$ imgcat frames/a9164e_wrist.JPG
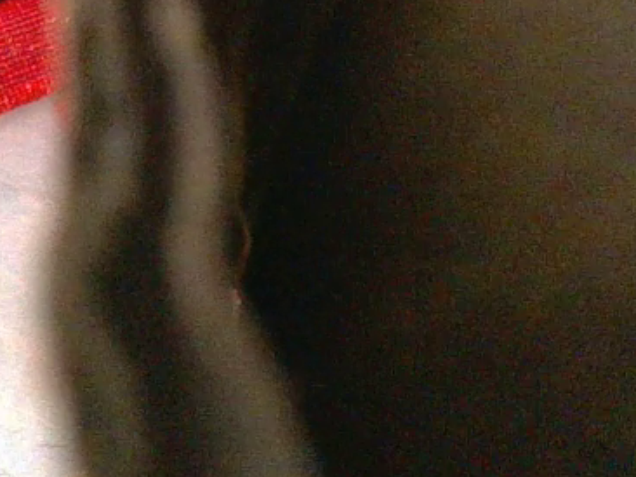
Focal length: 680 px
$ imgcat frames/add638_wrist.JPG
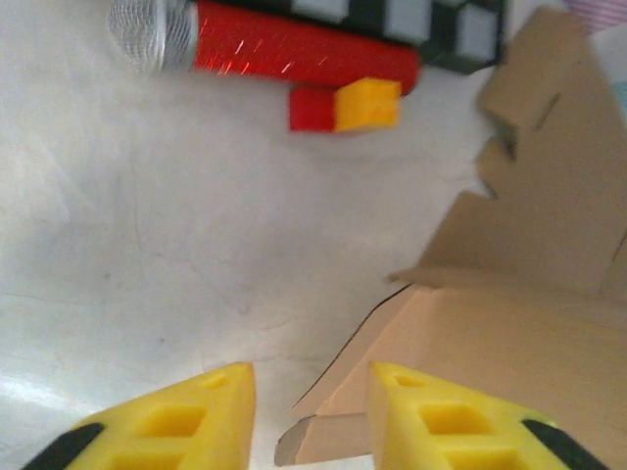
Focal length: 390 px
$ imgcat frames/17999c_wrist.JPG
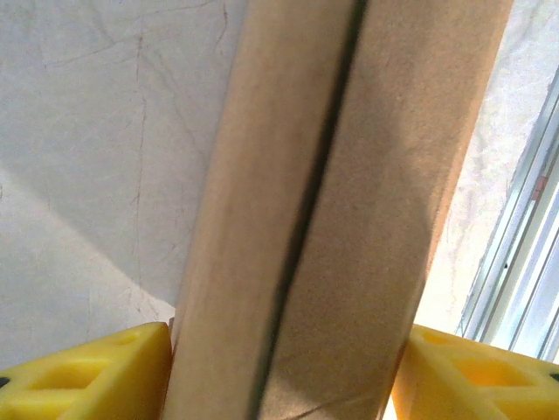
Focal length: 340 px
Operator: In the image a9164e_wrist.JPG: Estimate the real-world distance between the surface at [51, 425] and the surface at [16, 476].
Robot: 2.4 centimetres.
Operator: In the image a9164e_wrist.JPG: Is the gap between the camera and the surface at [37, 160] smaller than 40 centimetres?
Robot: Yes.
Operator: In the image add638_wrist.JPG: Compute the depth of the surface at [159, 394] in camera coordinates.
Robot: 7.3 centimetres.
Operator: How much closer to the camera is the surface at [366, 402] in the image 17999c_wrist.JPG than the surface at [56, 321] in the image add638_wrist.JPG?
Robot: 17.9 centimetres.
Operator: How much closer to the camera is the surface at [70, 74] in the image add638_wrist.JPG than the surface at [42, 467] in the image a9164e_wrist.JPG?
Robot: 4.2 centimetres.
